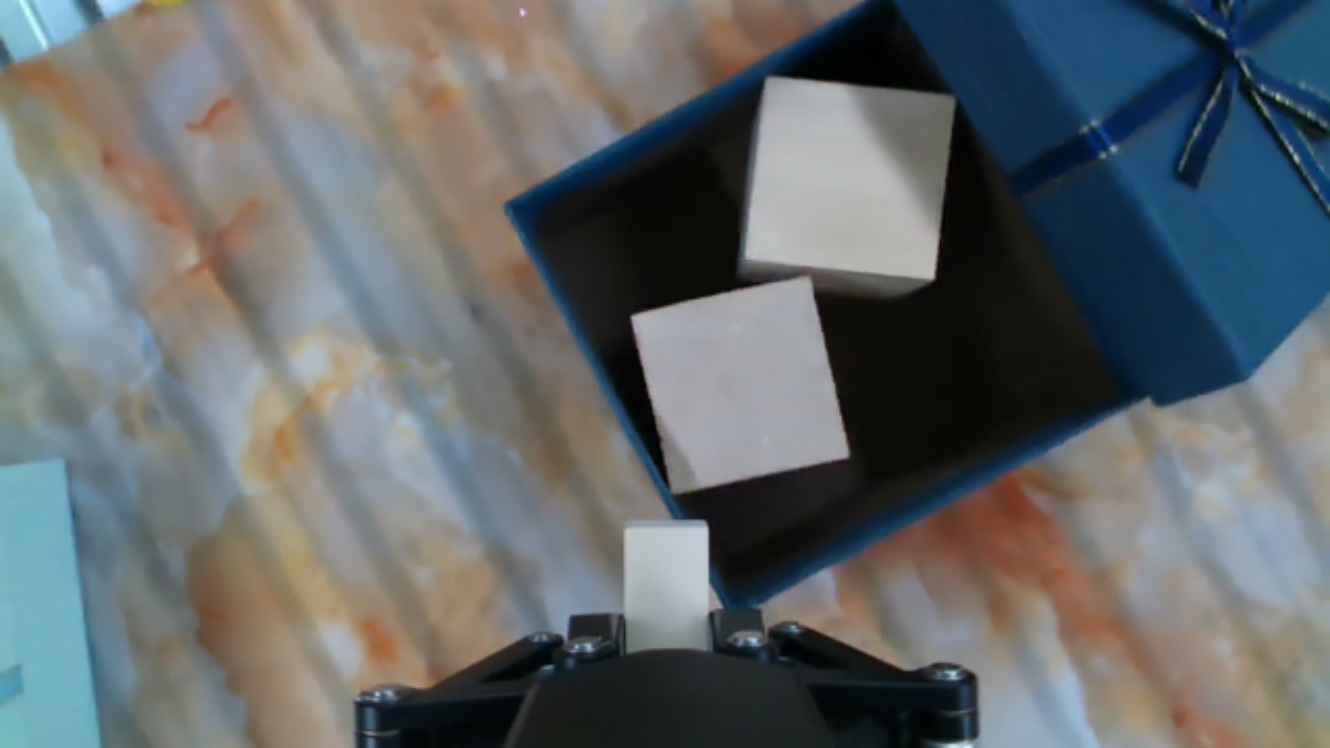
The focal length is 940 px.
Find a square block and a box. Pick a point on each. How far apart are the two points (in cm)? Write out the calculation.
Square block: at (732, 345), depth ≈ 29.7 cm
Box: at (1054, 329), depth ≈ 35.4 cm
Offset across the image ≈ 12.5 cm
Depth offset = 35.4 - 29.7 = 5.7 cm
Distance = √(offset across the image² + depth offset²) = √(12.5² + 5.7²) = 13.7 cm
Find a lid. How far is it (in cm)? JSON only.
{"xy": [1193, 262], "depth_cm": 26.1}
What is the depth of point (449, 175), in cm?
36.1
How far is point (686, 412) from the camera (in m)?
0.30
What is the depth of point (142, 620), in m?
0.37
